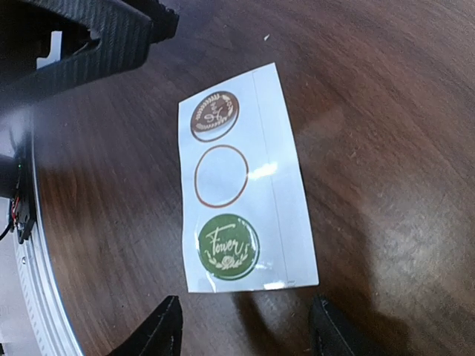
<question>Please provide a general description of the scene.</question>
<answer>A pale rectangular sheet bearing a column of round designs, including a brown one and a green one with white lettering, lies on a dark wood-grained surface. Black gripper parts are visible at the upper left and along the bottom edge. A white object with a ridged edge is partly visible at the left.</answer>
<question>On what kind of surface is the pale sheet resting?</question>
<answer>A dark brown, wood-grained surface.</answer>
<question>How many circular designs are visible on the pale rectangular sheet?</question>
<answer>There are three circular designs on the sheet.</answer>
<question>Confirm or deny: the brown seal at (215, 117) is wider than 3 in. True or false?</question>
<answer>false</answer>
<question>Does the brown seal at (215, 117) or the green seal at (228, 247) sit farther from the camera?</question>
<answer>brown seal</answer>
